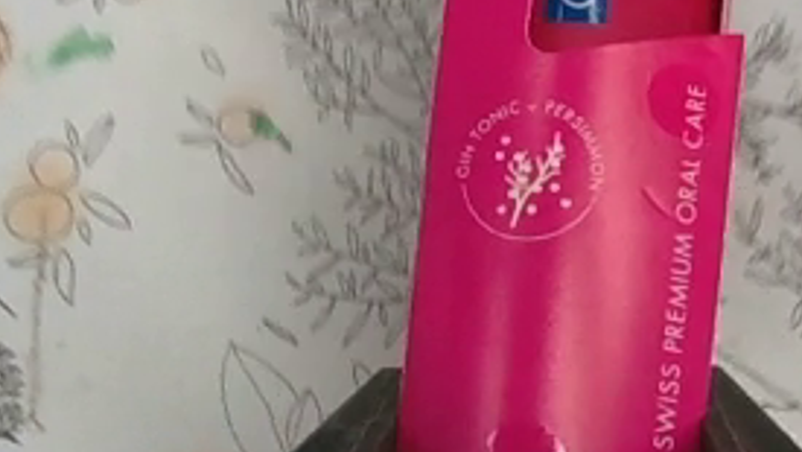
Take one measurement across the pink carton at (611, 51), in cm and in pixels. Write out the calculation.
Actual size ≈ 3.6 cm
Edge pixels: (443, 35), (742, 64)
Size in the image = sqrt((742 - 443)^2 + (64 - 35)^2) = 300 px
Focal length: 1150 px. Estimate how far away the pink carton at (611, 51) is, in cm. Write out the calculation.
Depth = focal length * actual size / size in the image = 1150 * 3.6 / 300 = 13.8 cm
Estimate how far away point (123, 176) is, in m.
0.225
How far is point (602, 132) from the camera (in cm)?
13.2
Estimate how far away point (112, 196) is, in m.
0.224
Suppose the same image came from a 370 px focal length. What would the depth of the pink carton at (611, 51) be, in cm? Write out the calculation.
Depth = focal length * actual size / size in the image = 370 * 3.6 / 300 = 4.4 cm
